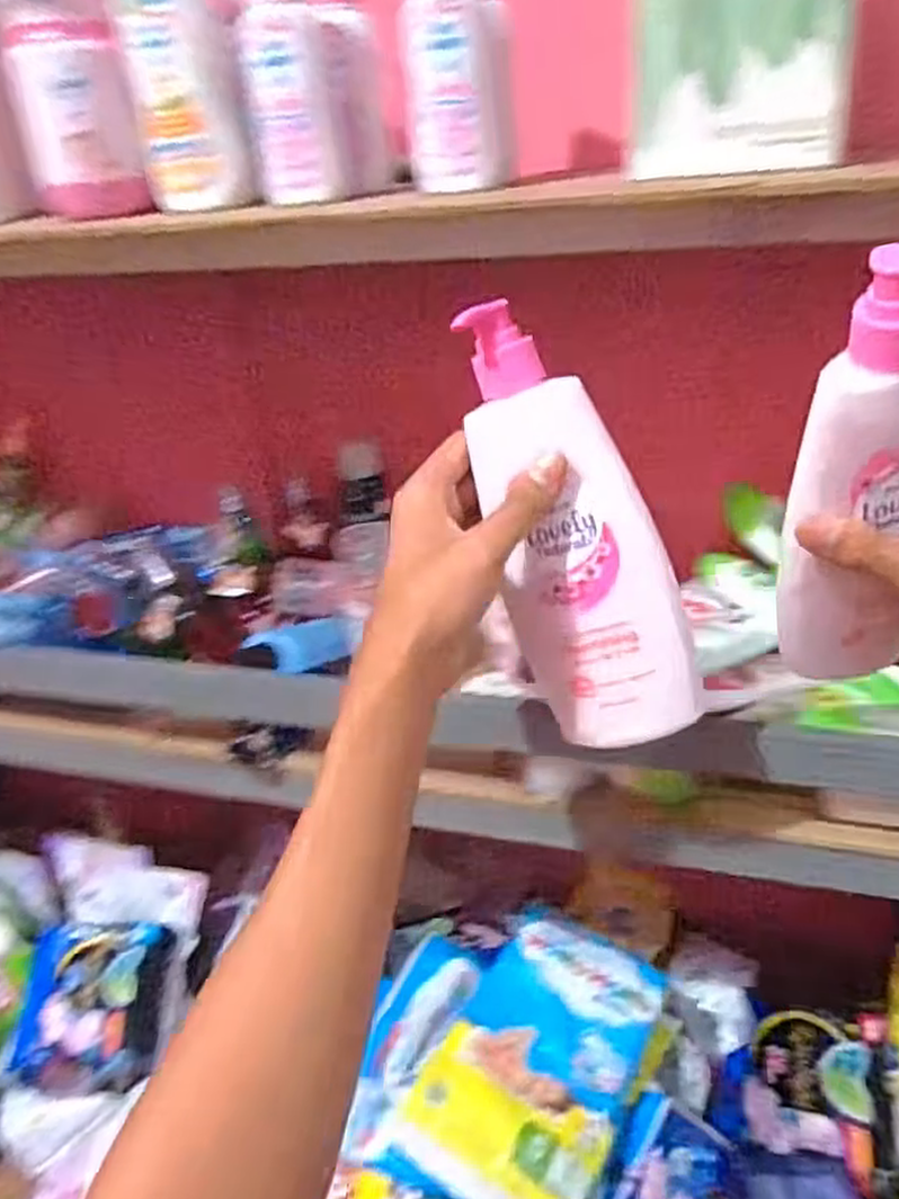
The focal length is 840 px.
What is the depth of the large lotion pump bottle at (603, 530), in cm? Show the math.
Endpoints: (501, 300), (637, 746)
Physical size ≈ 23.3 cm
Size in the image = sqrt((637 - 501)^2 + (746 - 300)^2) = 466 px
Depth = focal length * physical size / size in the image = 840 * 23.3 / 466 = 42.0 cm
